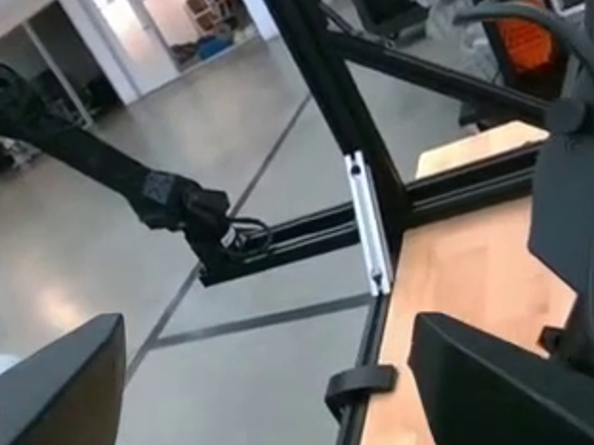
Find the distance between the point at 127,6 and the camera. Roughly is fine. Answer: About 5.2 m
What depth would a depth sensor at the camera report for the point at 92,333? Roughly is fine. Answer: About 0.1 m
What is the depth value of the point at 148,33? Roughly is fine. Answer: About 5.3 m
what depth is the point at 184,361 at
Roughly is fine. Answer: About 2.4 m
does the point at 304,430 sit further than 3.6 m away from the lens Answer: No
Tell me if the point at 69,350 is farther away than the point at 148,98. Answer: No
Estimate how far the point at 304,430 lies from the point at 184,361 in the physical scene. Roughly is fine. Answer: About 0.8 m
